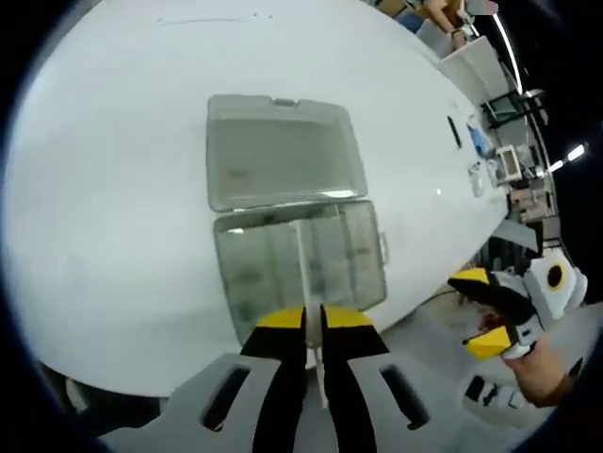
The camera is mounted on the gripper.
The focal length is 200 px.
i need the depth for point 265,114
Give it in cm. ~19.0 cm
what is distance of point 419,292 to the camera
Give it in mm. ~307 mm
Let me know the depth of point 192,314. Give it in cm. ~16.0 cm
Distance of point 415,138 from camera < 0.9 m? yes
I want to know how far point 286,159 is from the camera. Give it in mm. ~199 mm
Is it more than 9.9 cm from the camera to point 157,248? yes
